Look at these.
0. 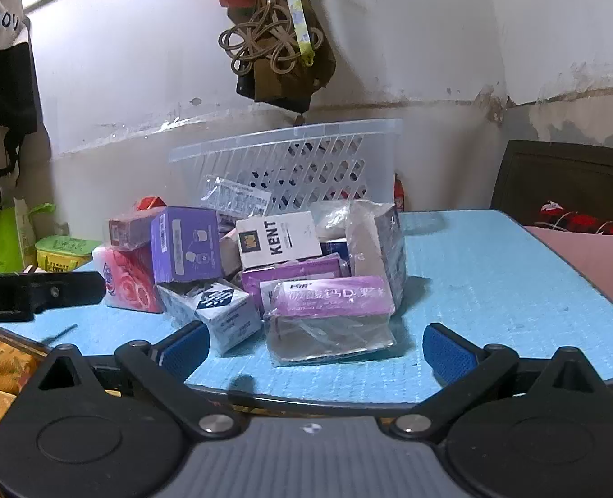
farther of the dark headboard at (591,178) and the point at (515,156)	the point at (515,156)
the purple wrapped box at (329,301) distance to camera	0.16 m
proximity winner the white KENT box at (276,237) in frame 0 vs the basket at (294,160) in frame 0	the white KENT box
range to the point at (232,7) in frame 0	0.86 m
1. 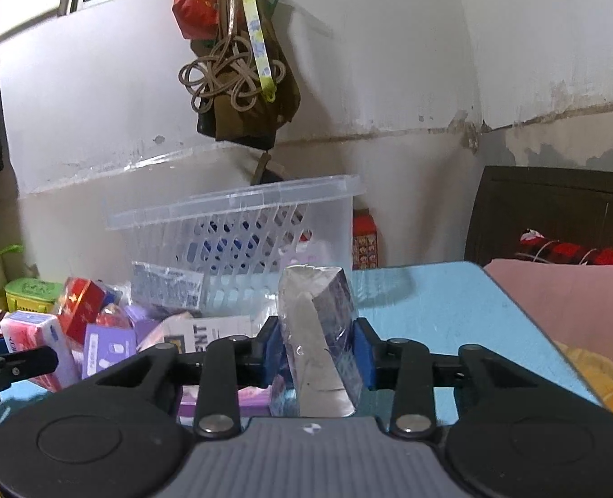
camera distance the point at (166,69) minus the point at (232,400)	0.87 m
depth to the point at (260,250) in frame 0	0.23 m
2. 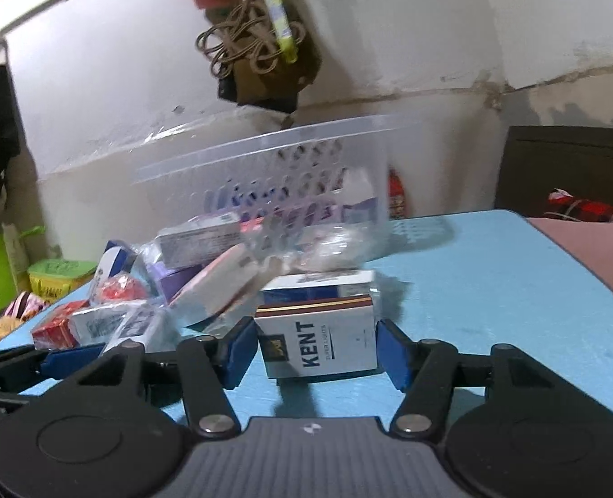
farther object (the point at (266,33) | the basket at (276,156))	the point at (266,33)
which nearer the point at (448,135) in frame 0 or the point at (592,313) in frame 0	the point at (592,313) in frame 0
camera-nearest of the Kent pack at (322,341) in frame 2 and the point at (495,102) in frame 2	the Kent pack at (322,341) in frame 2
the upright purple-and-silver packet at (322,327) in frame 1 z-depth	0.13 m
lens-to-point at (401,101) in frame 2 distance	1.03 m
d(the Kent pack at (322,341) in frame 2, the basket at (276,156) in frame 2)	0.18 m
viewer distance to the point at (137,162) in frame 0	1.04 m
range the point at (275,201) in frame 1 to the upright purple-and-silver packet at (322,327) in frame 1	0.17 m
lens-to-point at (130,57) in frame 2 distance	0.88 m
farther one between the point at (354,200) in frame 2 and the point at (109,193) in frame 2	the point at (109,193) in frame 2
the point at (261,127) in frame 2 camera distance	1.01 m
